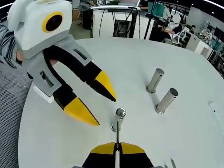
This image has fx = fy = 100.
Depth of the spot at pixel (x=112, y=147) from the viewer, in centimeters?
About 8.9 cm.
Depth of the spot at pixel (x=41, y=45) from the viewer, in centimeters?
About 9.5 cm.
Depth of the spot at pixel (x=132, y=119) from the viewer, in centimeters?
About 18.3 cm.
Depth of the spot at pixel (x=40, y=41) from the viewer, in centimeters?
About 8.7 cm.
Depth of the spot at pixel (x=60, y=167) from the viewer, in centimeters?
About 10.6 cm.
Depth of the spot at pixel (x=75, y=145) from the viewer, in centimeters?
About 13.9 cm.
